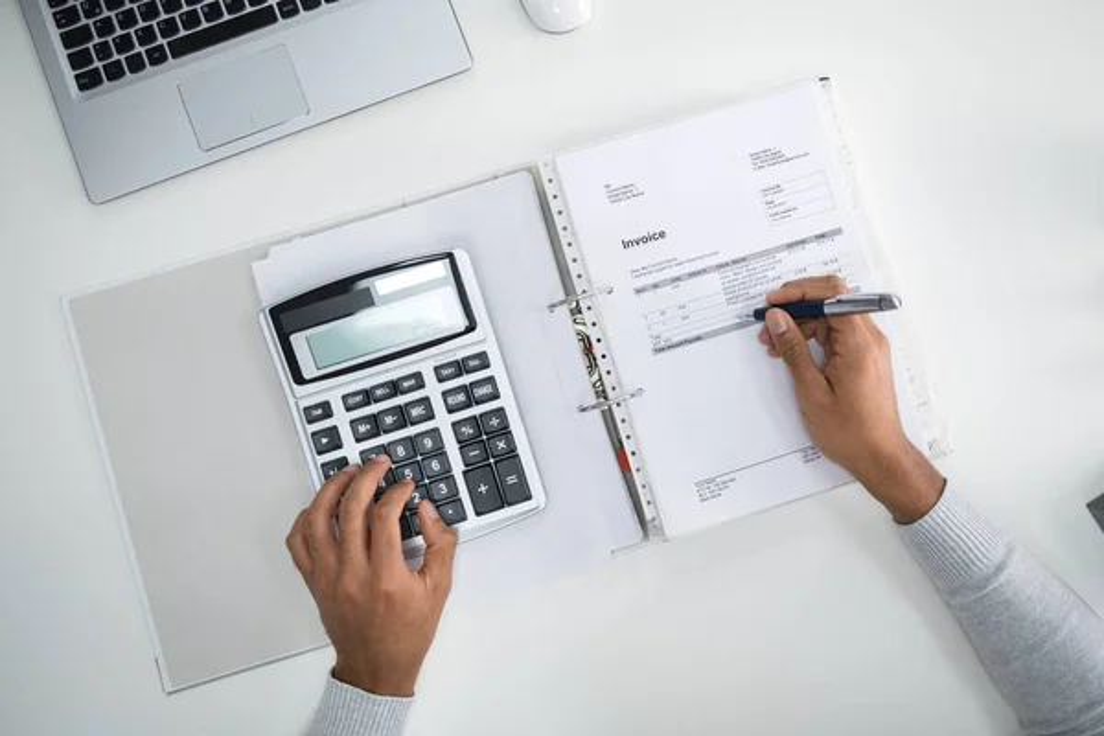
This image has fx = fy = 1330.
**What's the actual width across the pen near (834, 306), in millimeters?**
11 millimeters

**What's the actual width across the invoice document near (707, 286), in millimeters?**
202 millimeters

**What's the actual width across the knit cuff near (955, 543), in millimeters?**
75 millimeters

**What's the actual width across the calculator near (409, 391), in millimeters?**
166 millimeters

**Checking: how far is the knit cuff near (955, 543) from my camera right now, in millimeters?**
939 millimeters

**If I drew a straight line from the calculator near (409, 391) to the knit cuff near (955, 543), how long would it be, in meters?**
0.403 meters

